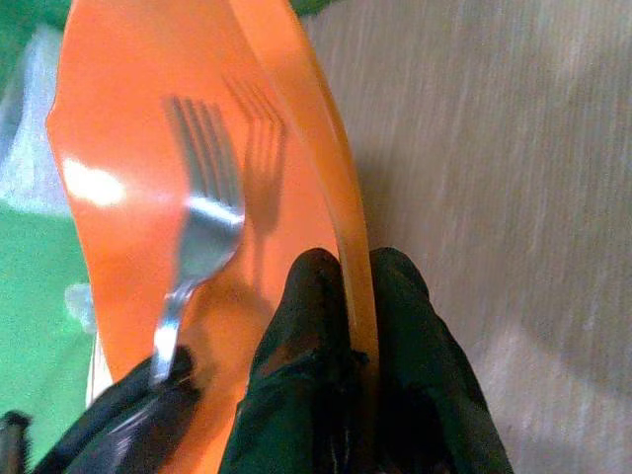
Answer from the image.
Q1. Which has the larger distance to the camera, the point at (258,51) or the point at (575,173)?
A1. The point at (575,173)

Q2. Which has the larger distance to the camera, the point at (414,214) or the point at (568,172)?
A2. The point at (414,214)

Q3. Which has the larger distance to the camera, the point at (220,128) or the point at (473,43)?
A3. The point at (220,128)

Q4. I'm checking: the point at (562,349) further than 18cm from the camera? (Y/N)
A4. N

